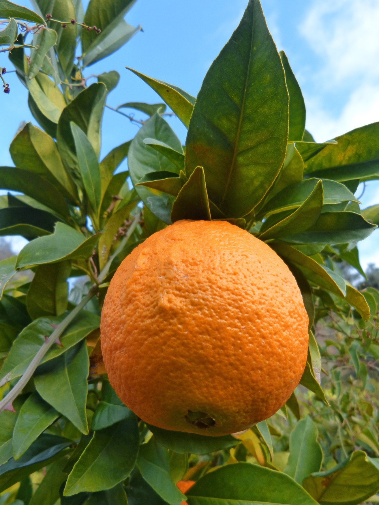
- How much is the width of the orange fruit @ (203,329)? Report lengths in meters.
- Somewhere near 0.08 m.
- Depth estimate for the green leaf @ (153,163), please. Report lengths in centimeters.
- It's 27 cm away.
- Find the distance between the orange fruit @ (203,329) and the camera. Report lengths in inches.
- 7 in, roughly.
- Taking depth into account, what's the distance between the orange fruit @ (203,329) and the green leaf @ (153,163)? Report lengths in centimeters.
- Around 11 cm.
